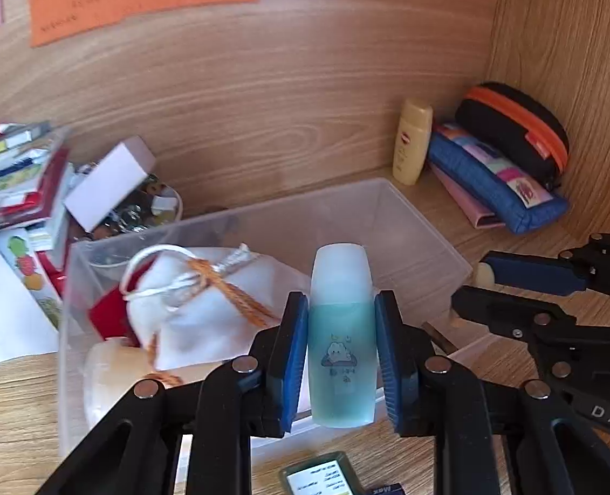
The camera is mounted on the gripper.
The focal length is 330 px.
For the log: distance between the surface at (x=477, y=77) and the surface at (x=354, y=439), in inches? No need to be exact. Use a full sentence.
From the surface at (x=477, y=77) to the surface at (x=354, y=439) it is 18 inches.
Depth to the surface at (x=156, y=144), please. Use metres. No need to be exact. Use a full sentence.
From where the picture was taken, the surface at (x=156, y=144) is about 0.28 metres away.
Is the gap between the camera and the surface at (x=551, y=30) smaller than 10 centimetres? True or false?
false
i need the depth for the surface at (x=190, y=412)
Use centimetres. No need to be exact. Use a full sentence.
The distance between the lens and the surface at (x=190, y=412) is 7 centimetres.
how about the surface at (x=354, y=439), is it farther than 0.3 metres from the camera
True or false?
false
